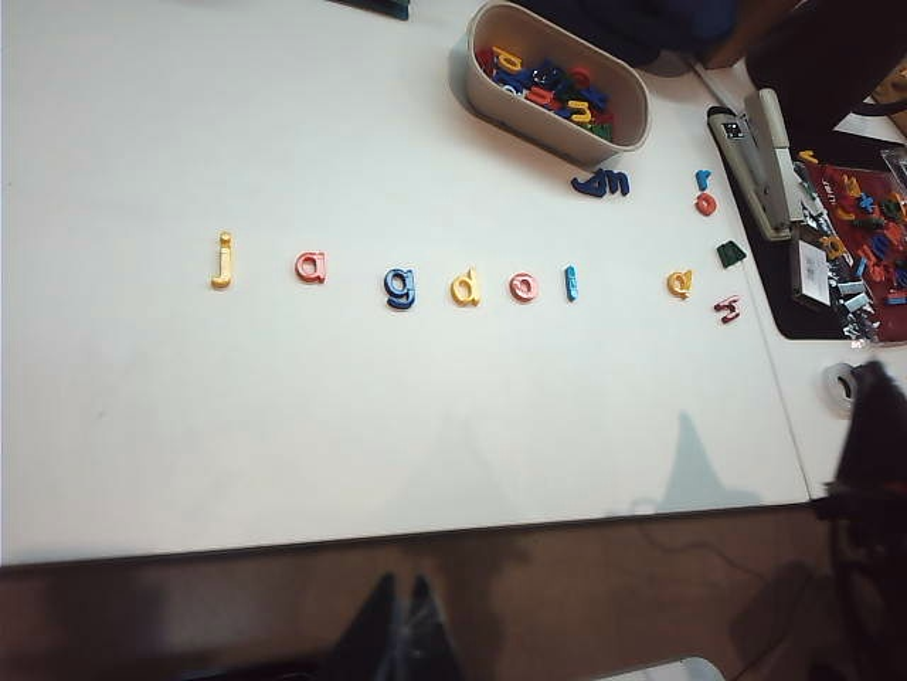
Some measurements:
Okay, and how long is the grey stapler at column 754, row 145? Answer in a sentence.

The span of the grey stapler at column 754, row 145 along its longest direction is 14.5 cm.

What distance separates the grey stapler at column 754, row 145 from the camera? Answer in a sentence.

The distance between the lens and the grey stapler at column 754, row 145 is 69.7 cm.

